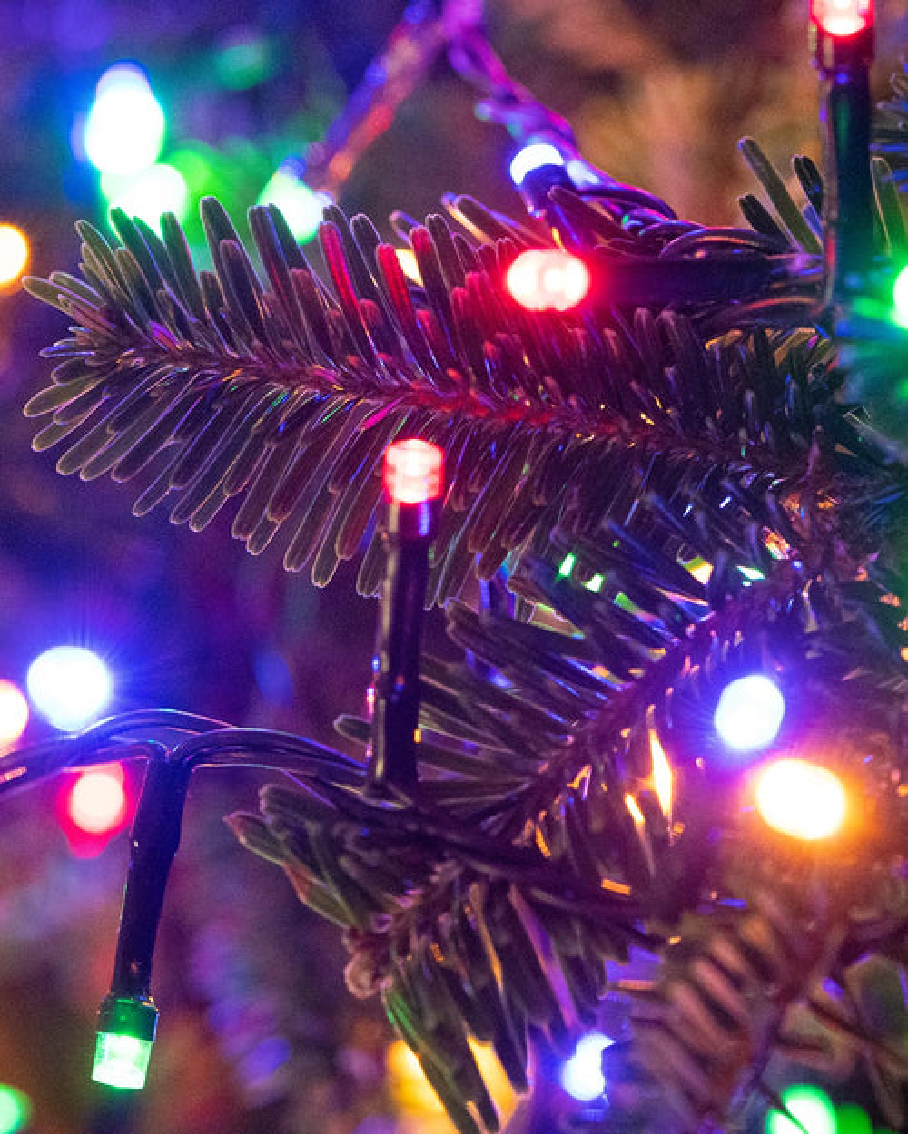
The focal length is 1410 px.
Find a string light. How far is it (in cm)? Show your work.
Position in the image: (404, 608)
Opposite edges: (382, 793), (414, 438)
Span in the image = √((414 - 382)² + (793 - 438)²) = 356 px
True span ≈ 3.2 cm
Depth = focal length × true span / span in the image = 1410 × 3.2 / 356 = 12.7 cm
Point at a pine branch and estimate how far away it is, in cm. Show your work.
Position in the image: (414, 372)
Opposite edges: (55, 378), (823, 389)
Span in the image = √((823 - 55)² + (389 - 378)²) = 768 px
True span ≈ 8.5 cm
Depth = focal length × true span / span in the image = 1410 × 8.5 / 768 = 15.6 cm
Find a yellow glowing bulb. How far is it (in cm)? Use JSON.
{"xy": [801, 799], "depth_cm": 12.5}
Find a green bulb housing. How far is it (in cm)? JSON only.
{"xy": [124, 1042], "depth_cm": 13.6}
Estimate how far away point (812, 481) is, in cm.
15.1
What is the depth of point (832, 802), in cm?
12.5
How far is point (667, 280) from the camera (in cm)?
14.0
